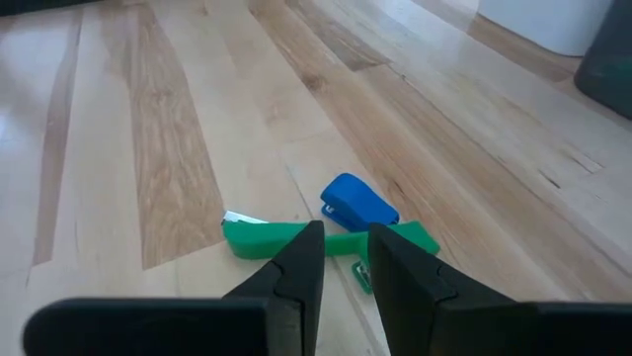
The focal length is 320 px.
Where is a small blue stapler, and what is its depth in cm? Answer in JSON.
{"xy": [357, 202], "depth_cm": 15.9}
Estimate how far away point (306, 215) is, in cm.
17.8
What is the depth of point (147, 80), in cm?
27.4
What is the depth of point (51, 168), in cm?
20.8
